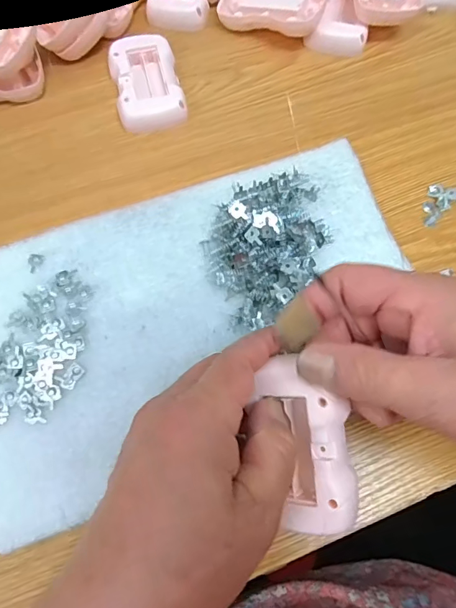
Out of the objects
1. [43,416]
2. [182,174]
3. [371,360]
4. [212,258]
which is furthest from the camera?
[182,174]

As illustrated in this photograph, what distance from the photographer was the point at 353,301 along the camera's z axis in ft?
0.667

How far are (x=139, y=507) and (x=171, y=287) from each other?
15.6 cm

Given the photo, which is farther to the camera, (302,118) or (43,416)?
(302,118)

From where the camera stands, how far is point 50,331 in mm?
277

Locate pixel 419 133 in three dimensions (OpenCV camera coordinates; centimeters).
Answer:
(15.5, -13.7, 34.9)

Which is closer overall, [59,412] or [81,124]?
[59,412]

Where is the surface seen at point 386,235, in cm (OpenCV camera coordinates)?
(11.2, -4.9, 30.6)

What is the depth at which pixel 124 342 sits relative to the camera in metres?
0.276

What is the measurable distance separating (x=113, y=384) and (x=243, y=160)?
192mm

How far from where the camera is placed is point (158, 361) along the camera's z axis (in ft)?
0.898

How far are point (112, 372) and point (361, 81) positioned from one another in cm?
30.8

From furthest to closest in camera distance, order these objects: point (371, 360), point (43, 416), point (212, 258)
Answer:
1. point (212, 258)
2. point (43, 416)
3. point (371, 360)

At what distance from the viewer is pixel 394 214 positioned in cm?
32.4

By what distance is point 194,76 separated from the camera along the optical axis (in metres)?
0.362

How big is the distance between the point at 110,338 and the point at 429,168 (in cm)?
27.4

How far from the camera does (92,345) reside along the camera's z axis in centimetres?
27.6

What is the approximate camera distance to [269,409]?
0.673 ft

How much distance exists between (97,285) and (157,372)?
7.3 centimetres

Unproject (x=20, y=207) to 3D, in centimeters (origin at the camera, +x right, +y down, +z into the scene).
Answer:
(-15.1, -7.0, 31.3)

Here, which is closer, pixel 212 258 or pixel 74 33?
pixel 212 258

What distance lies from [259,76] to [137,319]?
23.4 cm

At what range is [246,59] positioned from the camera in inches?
14.43
